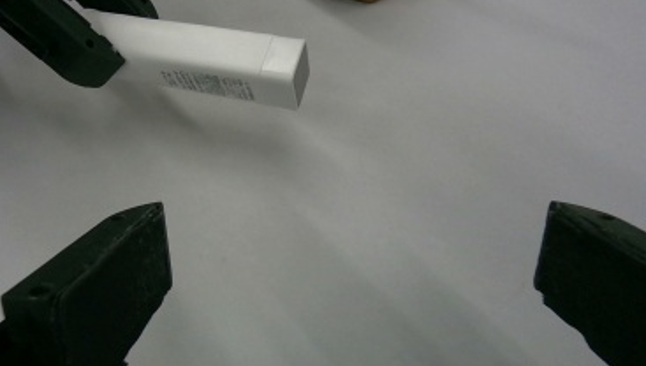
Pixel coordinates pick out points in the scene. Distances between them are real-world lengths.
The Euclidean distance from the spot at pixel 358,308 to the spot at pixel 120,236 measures 8.6 centimetres.
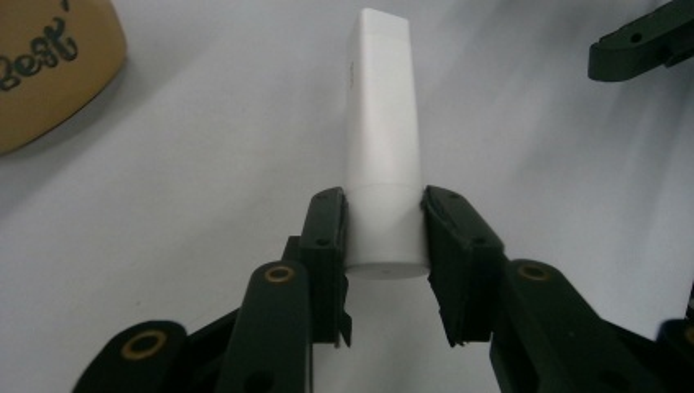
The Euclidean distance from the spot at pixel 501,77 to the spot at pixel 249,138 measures 13.1 centimetres.
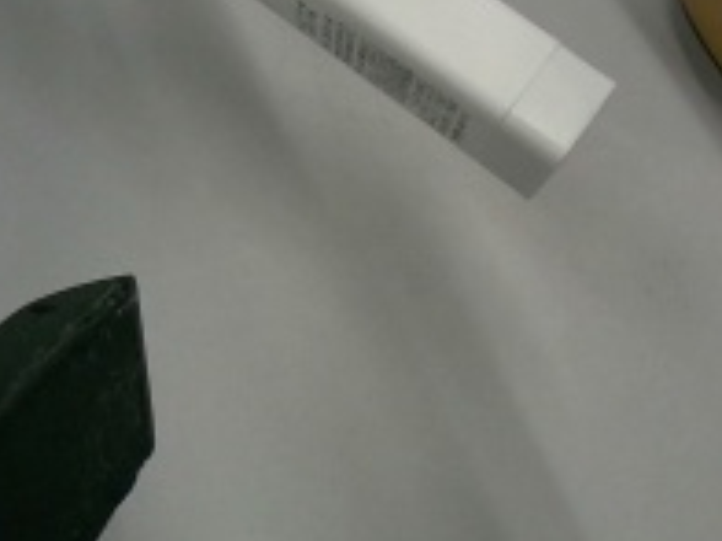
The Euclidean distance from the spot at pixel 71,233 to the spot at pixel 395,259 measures 6.7 centimetres.
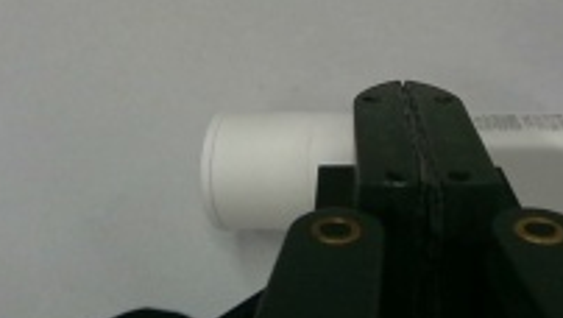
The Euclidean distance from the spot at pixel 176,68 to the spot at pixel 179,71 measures 0.1 centimetres.
